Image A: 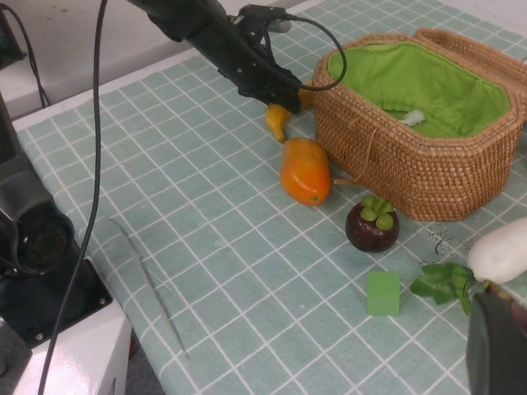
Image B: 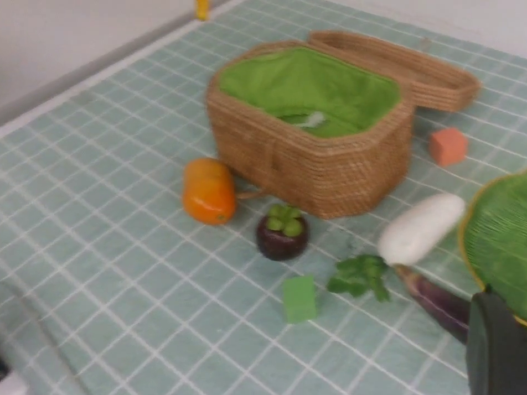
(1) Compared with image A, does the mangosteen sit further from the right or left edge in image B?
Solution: right
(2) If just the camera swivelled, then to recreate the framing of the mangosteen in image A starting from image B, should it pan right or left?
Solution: left
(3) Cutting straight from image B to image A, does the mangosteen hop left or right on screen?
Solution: right
